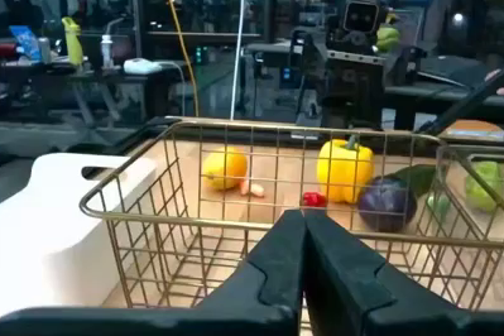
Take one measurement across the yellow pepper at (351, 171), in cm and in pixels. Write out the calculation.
Real size ≈ 7.0 cm
Edges: (317, 171), (372, 171)
Size in pixels = 372 - 317 = 55 px
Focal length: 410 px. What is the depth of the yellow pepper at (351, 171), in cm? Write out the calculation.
Depth = focal length · real size / size in pixels = 410 · 7.0 / 55 = 52.2 cm
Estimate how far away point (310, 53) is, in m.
0.560
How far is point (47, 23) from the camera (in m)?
3.327
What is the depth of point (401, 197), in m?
0.466
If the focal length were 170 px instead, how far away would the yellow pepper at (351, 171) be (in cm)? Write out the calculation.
Depth = focal length · real size / size in pixels = 170 · 7.0 / 55 = 21.6 cm
